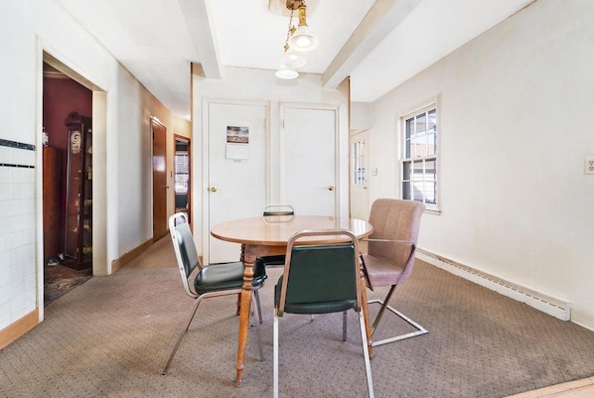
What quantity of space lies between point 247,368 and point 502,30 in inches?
135

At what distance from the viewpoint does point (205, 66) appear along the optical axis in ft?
10.1

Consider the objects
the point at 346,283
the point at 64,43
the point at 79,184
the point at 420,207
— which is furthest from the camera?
the point at 79,184

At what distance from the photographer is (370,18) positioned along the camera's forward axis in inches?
91.4

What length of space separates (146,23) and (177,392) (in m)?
2.90

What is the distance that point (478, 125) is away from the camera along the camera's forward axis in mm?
2773

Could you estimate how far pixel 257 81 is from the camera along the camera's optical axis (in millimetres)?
3551

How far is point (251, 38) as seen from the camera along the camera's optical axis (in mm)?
2797

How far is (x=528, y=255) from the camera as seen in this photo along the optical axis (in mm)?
2299

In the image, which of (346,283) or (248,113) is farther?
(248,113)

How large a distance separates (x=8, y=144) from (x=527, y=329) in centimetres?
370

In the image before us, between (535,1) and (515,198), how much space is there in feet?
5.27

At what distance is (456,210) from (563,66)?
159 centimetres

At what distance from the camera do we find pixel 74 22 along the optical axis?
2.46m

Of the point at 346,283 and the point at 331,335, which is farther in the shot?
the point at 331,335

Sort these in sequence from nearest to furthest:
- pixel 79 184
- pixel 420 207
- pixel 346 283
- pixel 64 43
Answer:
pixel 346 283, pixel 420 207, pixel 64 43, pixel 79 184

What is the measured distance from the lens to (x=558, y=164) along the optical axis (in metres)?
2.06

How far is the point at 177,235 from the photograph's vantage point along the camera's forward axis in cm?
151

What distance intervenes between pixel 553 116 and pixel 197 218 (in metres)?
3.63

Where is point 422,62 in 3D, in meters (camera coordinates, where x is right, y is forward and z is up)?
(1.55, 3.32, 1.69)

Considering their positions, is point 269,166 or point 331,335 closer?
point 331,335

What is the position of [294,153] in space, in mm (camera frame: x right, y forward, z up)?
(-29, 3663, 613)

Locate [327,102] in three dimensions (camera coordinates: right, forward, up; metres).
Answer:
(0.42, 3.71, 1.31)
